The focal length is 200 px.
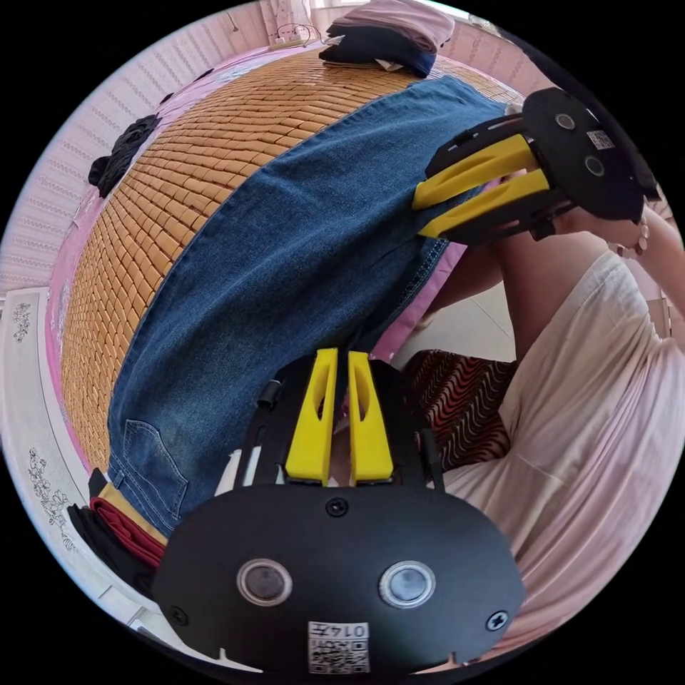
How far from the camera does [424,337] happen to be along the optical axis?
3.029ft

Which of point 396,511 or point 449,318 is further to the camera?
point 449,318

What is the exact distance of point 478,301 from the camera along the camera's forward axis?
3.109 feet

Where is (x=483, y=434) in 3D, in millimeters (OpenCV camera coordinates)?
(234, 145, 277)

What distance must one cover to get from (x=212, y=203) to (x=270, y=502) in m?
0.370

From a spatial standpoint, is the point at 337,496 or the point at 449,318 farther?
the point at 449,318

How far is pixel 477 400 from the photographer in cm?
33.4

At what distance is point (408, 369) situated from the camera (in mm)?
828

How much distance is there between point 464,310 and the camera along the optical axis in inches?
37.06

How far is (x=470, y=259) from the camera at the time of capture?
0.423m

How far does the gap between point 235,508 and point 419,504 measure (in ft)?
0.174

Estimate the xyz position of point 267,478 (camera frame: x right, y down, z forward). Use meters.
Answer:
(-0.027, 0.043, 0.056)

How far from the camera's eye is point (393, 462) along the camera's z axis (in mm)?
63

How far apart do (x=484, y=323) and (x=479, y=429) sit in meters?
0.879

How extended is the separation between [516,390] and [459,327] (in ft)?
2.650

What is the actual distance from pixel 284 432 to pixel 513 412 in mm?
309

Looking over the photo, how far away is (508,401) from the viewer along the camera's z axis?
0.747 ft

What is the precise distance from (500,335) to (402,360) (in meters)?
0.624

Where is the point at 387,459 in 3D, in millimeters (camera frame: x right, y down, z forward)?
(14, 39, 64)

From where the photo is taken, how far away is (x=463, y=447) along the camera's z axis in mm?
305
